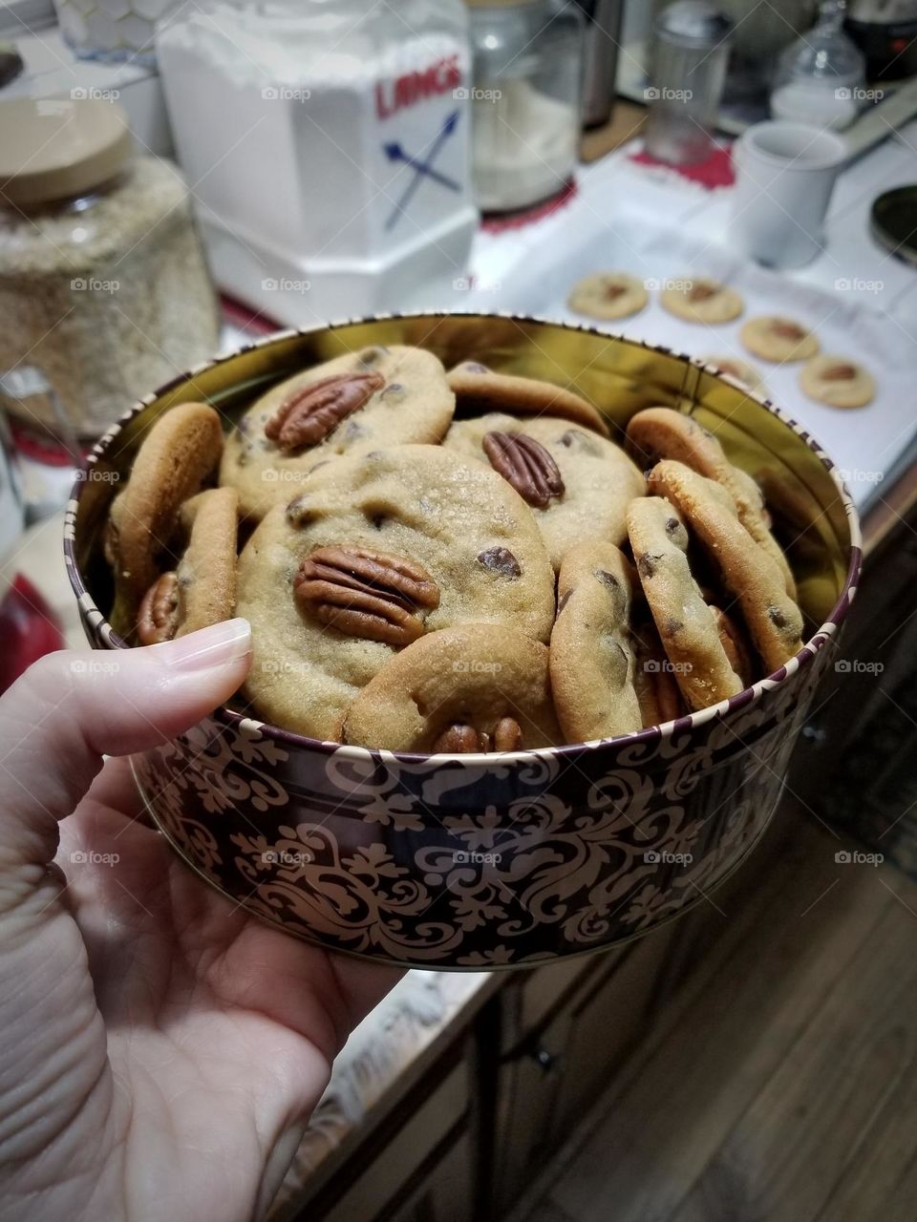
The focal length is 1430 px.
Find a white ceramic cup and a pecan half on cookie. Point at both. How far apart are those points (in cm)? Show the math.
White ceramic cup: at (782, 191), depth ≈ 75.0 cm
Pecan half on cookie: at (366, 593), depth ≈ 35.7 cm
Gap in the image plane ≈ 29.0 cm
Depth gap = 75.0 - 35.7 = 39.3 cm
Total distance = √(gap in the image plane² + depth gap²) = √(29.0² + 39.3²) = 48.8 cm
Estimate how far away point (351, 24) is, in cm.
58.8
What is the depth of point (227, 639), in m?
0.344
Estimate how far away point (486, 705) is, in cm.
34.1
